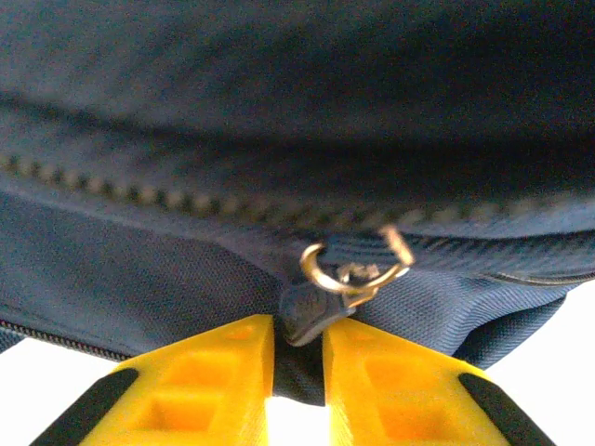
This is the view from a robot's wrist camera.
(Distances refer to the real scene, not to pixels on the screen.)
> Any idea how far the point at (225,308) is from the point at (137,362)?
The direct distance between the point at (225,308) and the point at (137,362) works out to 3.2cm.
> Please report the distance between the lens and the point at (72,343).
The image puts the point at (72,343) at a depth of 11.2cm.
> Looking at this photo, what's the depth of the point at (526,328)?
The point at (526,328) sits 10.2cm from the camera.
